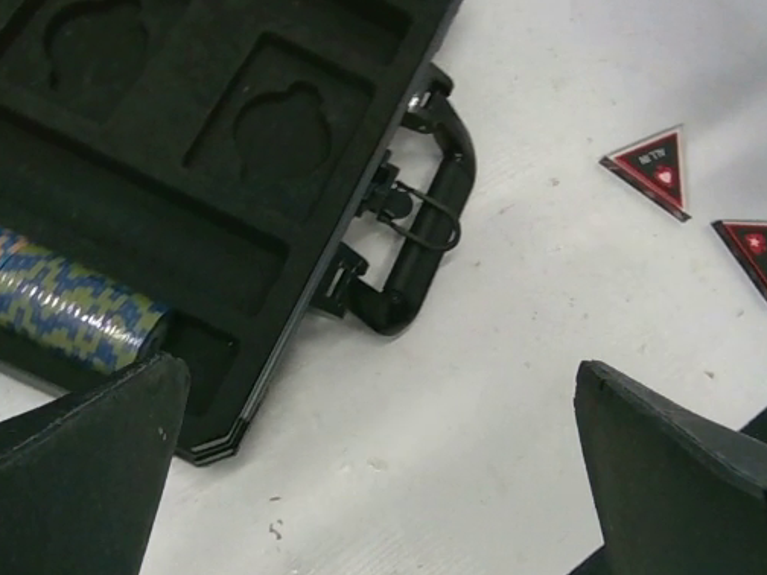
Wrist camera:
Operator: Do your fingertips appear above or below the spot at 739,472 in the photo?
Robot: above
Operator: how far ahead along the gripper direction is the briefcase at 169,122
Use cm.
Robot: 18.8
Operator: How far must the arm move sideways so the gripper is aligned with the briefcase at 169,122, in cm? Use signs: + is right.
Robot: -11.0
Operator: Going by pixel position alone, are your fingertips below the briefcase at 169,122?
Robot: yes
